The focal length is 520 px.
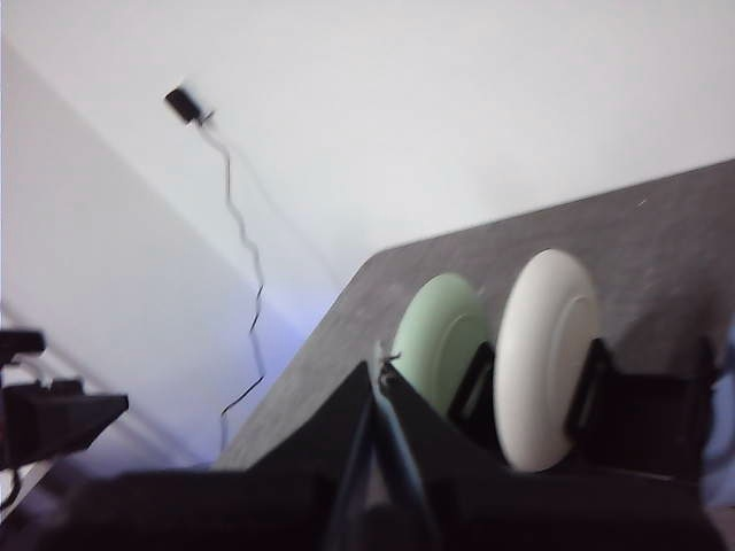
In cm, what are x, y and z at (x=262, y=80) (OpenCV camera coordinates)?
(-22.0, -37.3, 100.3)

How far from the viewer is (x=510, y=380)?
1.276ft

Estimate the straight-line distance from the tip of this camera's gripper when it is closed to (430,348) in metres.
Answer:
0.378

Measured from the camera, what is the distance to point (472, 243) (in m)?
0.954

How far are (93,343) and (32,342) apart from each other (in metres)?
1.057

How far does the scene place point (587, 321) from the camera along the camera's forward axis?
47.6cm

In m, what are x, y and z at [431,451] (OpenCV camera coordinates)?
(0.009, 0.030, 0.087)

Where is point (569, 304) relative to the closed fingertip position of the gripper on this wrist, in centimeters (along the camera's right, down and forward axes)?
(16.0, 0.0, 29.9)

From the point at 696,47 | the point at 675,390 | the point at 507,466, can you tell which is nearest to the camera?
the point at 675,390

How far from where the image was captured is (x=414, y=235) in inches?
43.91

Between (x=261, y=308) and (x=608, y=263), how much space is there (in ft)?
3.537

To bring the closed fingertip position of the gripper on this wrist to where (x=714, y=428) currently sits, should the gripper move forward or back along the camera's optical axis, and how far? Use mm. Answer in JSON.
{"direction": "forward", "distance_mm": 279}

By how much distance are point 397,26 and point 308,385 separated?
615 millimetres

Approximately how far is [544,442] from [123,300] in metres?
1.280

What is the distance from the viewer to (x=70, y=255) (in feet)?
4.454

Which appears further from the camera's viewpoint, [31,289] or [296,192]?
[31,289]

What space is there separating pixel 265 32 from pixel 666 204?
0.703m

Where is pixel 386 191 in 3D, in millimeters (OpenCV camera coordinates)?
(20, -169, 1057)

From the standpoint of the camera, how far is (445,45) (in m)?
0.761

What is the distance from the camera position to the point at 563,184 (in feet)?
2.762

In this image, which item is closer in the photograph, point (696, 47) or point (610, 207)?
point (696, 47)

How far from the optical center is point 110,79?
4.103ft

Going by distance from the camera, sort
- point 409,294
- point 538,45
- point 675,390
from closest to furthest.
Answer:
point 675,390 → point 538,45 → point 409,294

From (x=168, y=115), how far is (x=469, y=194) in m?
0.763

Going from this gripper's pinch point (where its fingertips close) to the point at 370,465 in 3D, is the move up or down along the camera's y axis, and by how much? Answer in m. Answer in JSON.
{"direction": "down", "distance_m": 0.019}

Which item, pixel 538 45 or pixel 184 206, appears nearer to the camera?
pixel 538 45

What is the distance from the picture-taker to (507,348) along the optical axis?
39.0 centimetres
